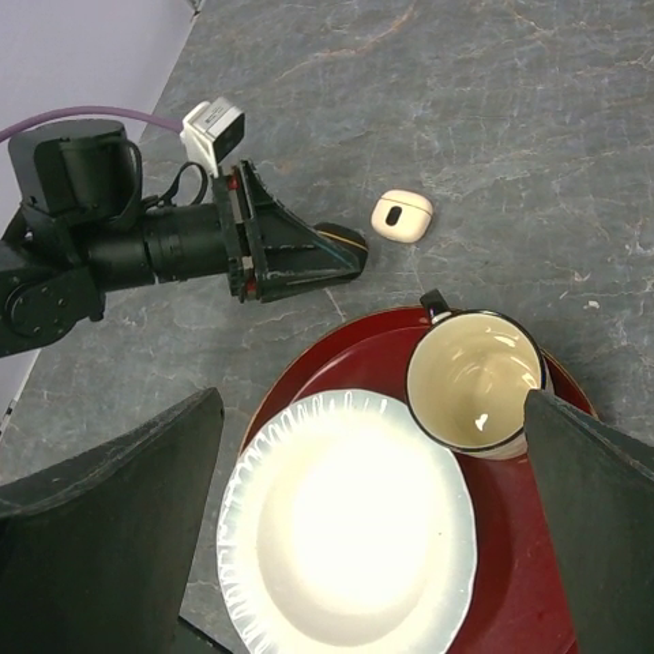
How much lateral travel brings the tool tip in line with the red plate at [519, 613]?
9.5 cm right
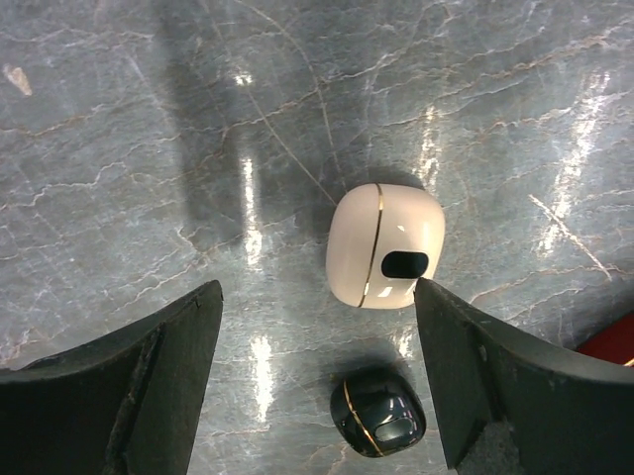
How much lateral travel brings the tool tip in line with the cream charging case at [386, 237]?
2.5 cm right
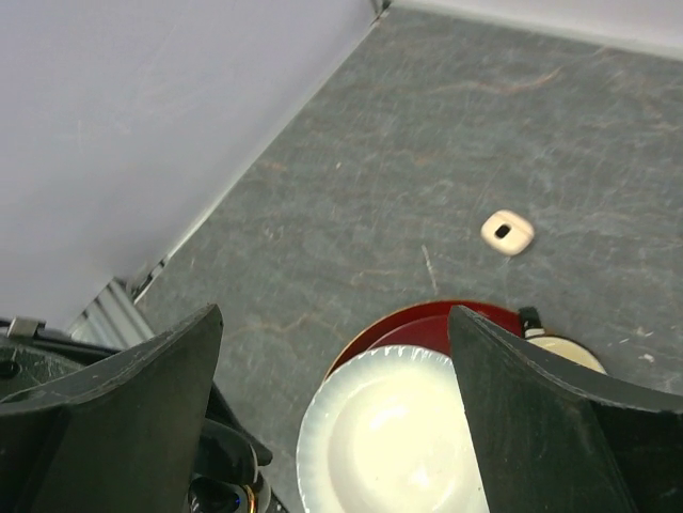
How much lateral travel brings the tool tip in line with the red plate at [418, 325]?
9.4 cm right
